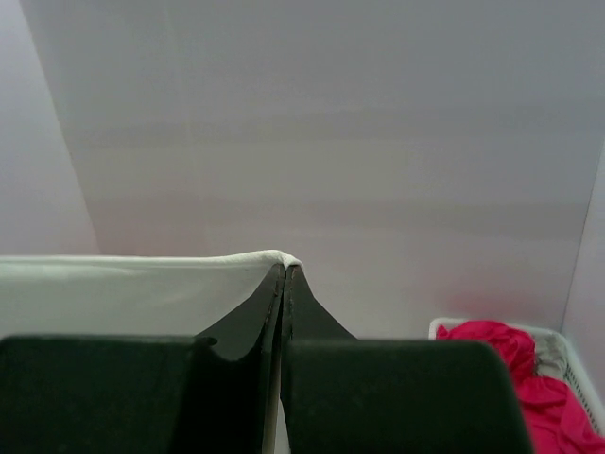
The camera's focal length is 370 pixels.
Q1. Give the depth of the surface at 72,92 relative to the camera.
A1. 35.8 inches.

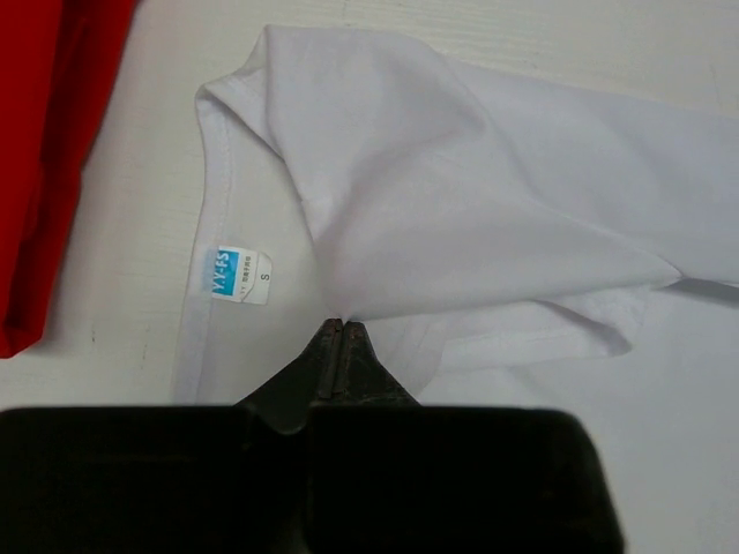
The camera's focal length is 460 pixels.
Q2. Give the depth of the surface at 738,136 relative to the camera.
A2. 9.0 inches.

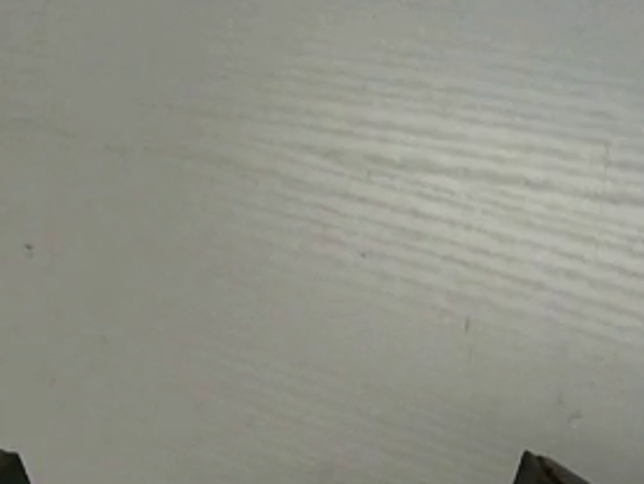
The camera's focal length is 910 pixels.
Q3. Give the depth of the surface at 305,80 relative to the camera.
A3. 11.5 inches.

